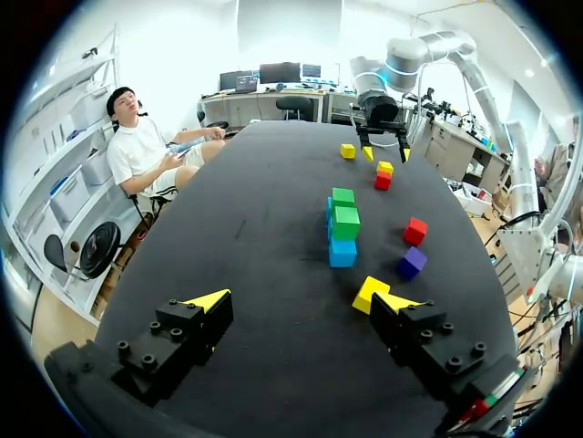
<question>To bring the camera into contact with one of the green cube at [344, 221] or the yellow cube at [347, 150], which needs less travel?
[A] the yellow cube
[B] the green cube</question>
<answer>[B]</answer>
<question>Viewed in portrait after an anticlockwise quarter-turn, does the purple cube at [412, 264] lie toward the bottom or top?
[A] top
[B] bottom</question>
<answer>[A]</answer>
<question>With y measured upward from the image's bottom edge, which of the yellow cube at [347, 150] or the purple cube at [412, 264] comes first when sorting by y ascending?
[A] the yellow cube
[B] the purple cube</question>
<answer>[B]</answer>
